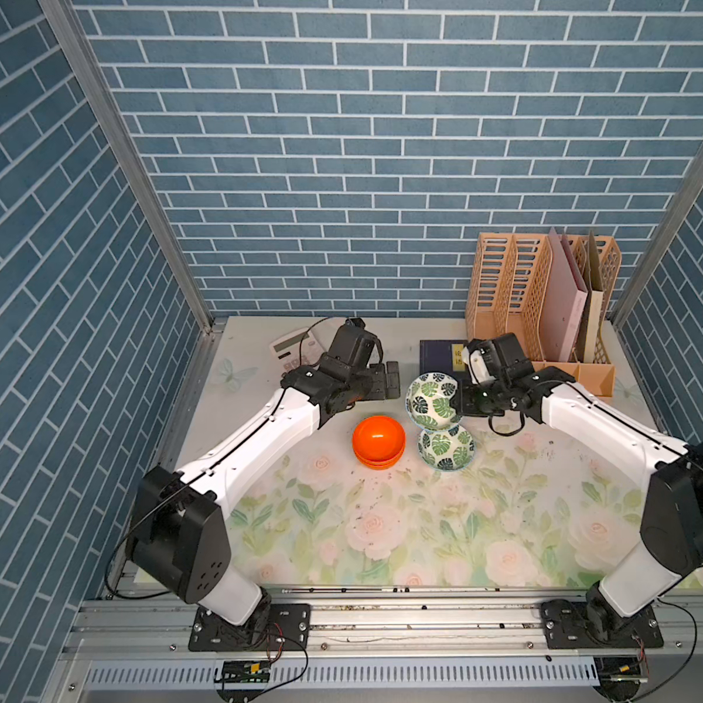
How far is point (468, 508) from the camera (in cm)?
89.3
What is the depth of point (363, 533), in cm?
86.0
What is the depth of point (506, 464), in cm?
96.1
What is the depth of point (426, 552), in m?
0.839
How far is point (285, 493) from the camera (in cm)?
91.4
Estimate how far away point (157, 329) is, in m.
1.036
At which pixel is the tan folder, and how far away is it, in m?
(593, 326), 0.948 m
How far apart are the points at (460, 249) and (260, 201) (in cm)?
48.8
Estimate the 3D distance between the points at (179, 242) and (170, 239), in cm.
3.2
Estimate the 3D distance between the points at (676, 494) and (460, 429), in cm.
52.7
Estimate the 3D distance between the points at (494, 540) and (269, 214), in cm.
86.7
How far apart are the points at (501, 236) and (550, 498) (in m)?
0.616
